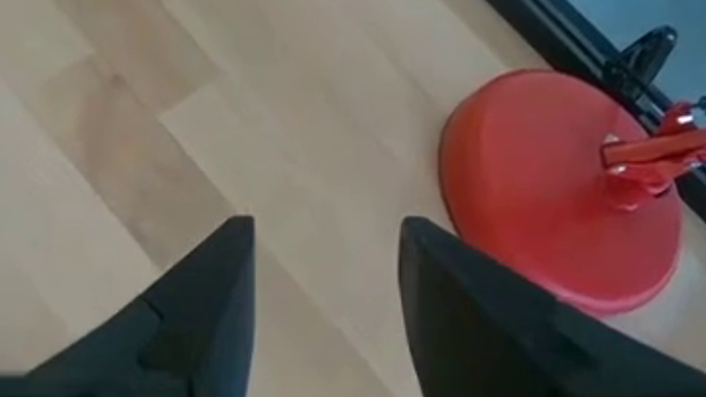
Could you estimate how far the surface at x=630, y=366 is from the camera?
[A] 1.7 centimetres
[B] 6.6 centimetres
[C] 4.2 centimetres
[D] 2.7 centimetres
B
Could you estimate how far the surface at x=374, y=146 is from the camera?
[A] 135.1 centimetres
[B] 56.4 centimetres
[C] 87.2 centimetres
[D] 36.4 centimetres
D
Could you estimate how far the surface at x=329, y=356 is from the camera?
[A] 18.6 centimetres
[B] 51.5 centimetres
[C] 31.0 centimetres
C
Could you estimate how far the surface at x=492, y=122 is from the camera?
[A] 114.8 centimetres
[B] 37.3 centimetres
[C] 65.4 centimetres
B
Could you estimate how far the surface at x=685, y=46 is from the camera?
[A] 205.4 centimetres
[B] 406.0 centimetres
A
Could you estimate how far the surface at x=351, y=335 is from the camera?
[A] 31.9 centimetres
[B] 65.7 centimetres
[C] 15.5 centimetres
A
